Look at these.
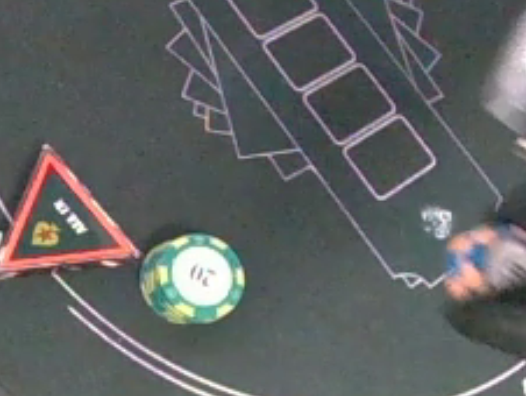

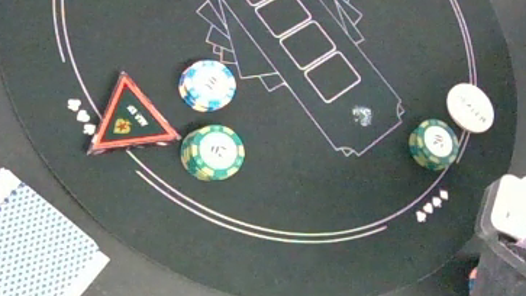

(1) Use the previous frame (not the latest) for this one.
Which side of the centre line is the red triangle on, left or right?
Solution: left
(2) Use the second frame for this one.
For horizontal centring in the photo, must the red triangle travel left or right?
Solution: right
